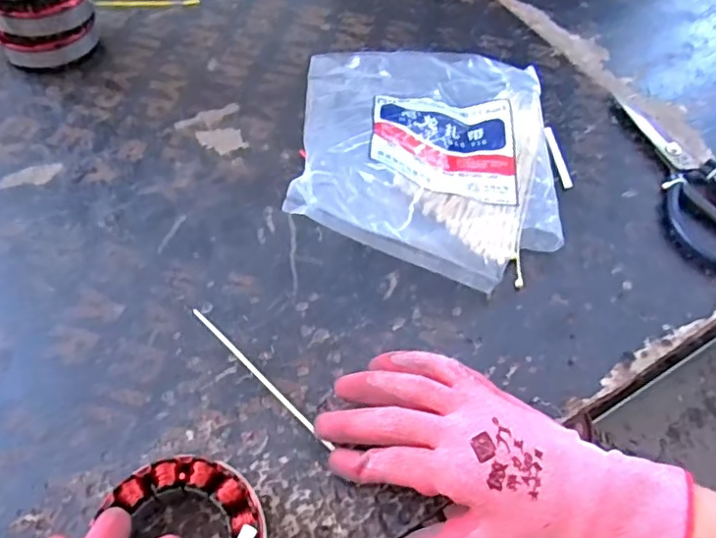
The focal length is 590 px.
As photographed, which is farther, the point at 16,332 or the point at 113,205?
the point at 113,205

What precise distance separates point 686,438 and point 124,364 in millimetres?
876

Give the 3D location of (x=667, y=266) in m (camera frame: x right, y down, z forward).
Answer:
(0.230, -0.002, 0.436)

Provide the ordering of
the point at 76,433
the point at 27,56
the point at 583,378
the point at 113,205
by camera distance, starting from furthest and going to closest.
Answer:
the point at 27,56
the point at 113,205
the point at 583,378
the point at 76,433

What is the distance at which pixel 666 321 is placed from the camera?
0.409m

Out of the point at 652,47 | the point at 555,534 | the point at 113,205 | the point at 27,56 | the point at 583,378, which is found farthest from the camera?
the point at 652,47

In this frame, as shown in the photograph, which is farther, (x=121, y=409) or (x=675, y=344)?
(x=675, y=344)

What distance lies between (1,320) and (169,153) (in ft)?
0.575

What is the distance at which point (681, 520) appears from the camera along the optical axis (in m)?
0.281

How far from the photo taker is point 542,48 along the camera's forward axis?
571 mm

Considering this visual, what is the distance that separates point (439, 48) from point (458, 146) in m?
0.155

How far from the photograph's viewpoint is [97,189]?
17.72 inches

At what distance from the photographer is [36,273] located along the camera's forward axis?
1.334 ft

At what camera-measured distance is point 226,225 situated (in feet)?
1.441

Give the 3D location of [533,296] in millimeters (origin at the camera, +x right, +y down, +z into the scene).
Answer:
(124, 20, 417)

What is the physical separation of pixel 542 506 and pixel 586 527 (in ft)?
0.078

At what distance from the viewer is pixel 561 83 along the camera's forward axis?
21.44 inches

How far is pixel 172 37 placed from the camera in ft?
1.835

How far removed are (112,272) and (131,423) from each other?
0.113 meters

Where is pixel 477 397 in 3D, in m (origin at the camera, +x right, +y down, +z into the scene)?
(0.066, 0.071, 0.324)

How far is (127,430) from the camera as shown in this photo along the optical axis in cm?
35.0

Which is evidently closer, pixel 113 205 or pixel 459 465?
pixel 459 465

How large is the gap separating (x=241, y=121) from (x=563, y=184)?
0.896 feet
